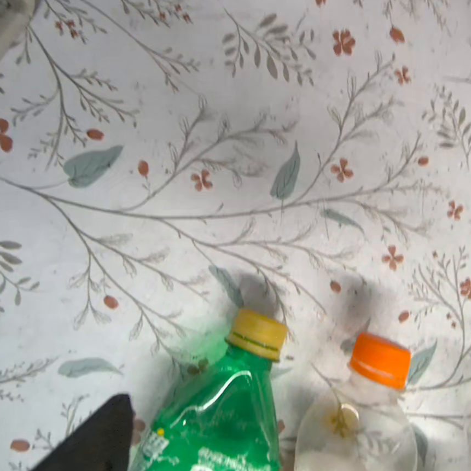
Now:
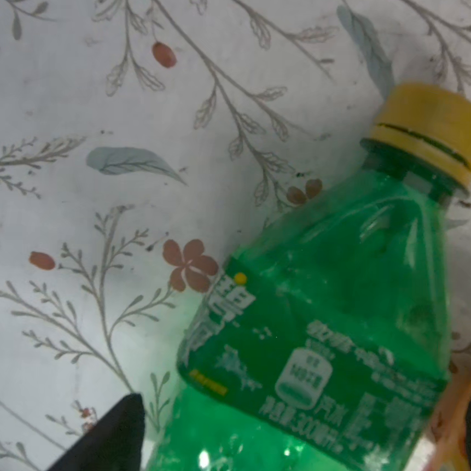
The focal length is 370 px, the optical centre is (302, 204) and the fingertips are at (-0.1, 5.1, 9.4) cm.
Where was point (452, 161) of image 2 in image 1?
[264, 350]
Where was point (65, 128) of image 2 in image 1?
[45, 353]
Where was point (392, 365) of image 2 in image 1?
[245, 464]
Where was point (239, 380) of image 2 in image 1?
out of view
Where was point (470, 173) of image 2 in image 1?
[277, 351]
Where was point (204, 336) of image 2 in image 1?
out of view
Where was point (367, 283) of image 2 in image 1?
[231, 420]
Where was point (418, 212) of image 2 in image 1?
[253, 377]
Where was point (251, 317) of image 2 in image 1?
[167, 452]
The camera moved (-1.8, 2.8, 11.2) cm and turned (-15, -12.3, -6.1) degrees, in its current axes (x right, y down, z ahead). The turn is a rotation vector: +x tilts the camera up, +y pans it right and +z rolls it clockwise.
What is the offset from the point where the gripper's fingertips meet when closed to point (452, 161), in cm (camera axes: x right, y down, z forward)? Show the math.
In image 1: (264, 350)
Lens distortion: small
Corrected for the turn = (264, 350) rotated by (15, 12.3, 6.1) degrees = (335, 246)
Parallax in x = 335 − 452 = -117 px
Pixels from centre = 335 − 302 = 33 px
Depth = (focal length × move right − pixels from centre × move ahead) ÷ parallax = (370 × (-1.8) − 33 × 11.2) ÷ (-117) = (-666 − 369.6) ÷ (-117) = -1035.6 ÷ (-117) = 8.9 cm
Right of the camera = (x − centre x) × depth ÷ focal length = (452 − 302) × 8.9 ÷ 370 = 3.6 cm
Down from the camera = (y − centre y) × depth ÷ focal length = (161 − 204) × 8.9 ÷ 370 = -1.0 cm
From the fingertips = (right, down, depth) − fingertips = (3.6, -1.0, 8.9) − (-0.1, 5.1, 9.4) = (3.7, -6.1, -0.5) cm
Between the fingers? no
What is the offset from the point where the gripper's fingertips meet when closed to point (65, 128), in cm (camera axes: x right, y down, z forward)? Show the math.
In image 1: (45, 353)
Lens distortion: small, but non-square pixels can throw off triangulation
Estimated depth ≈ 11.9 cm
Right of the camera ≈ -7.7 cm
Down from the camera ≈ -2.3 cm
From the fingertips = (right, down, depth) − fingertips = (-7.7, -2.3, 11.9) − (-0.1, 5.1, 9.4) = (-7.6, -7.4, 2.5) cm
Between the fingers? no
